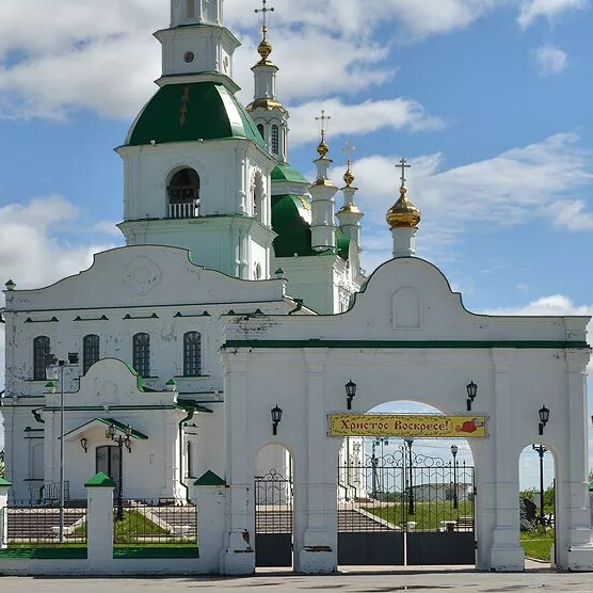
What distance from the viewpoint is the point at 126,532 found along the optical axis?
30.3 m

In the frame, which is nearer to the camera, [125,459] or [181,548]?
[181,548]

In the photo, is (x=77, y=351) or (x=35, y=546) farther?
(x=77, y=351)

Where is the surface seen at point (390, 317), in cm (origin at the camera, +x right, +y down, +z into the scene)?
(184, 40, 2714)

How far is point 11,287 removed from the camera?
49.9 m

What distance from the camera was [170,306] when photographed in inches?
1932

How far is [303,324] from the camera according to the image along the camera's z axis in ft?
88.0

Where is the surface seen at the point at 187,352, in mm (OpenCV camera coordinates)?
(-3881, 1987, 49136)

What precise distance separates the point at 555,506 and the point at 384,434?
366 centimetres

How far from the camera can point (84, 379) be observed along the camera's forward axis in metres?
46.7

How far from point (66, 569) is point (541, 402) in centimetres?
959

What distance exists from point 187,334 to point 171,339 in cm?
60

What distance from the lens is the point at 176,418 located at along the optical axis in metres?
46.4

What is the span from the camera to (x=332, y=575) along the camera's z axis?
85.0ft

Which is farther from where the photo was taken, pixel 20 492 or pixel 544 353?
pixel 20 492

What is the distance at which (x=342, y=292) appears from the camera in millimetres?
67565

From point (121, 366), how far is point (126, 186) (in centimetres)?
968

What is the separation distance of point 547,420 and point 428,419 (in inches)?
90.3

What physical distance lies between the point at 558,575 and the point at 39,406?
2668 centimetres

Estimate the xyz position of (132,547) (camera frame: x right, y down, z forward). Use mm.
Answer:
(-3097, 4747, 26279)

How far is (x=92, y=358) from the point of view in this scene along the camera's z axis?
162 ft
